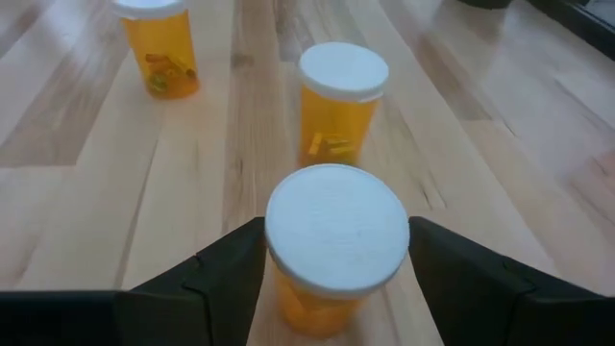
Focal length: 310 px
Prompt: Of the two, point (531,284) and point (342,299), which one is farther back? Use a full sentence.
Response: Of point (531,284) and point (342,299), the one with the larger depth is point (342,299).

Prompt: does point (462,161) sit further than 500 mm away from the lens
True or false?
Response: False.

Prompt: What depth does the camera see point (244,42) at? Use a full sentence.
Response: Point (244,42) has a depth from the camera of 293 mm.

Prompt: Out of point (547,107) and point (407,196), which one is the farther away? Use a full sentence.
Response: From the camera's viewpoint, the farther of point (547,107) and point (407,196) is point (547,107).

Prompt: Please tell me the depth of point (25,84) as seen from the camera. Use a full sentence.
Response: In this image, the depth of point (25,84) is roughly 227 mm.

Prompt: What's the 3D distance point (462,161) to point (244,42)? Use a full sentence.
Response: A straight line from point (462,161) to point (244,42) would be 217 mm long.

